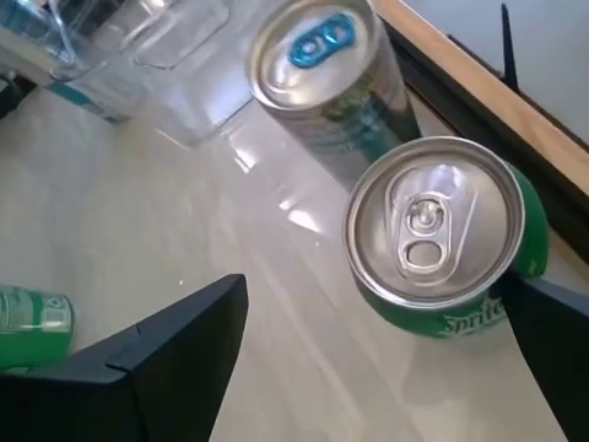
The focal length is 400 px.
Input: The green soda can seen at <7, 323>, left or right of the fingertips, and how much? I need it in meters. Round it. Return JSON. Count left as positive.
Output: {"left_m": 0.24}
Input: Looking at this frame, should the TCP go left to align with the silver can seen at <327, 81>? Return JSON.
Output: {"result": true}
Input: How far away from the viewer does the green soda can seen at <7, 323> sit? I need it in meters. Round it. Return JSON.
Output: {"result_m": 0.27}
Input: camera to the silver can seen at <327, 81> distance pls
I need it in meters. Round it. Return JSON.
Output: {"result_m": 0.13}
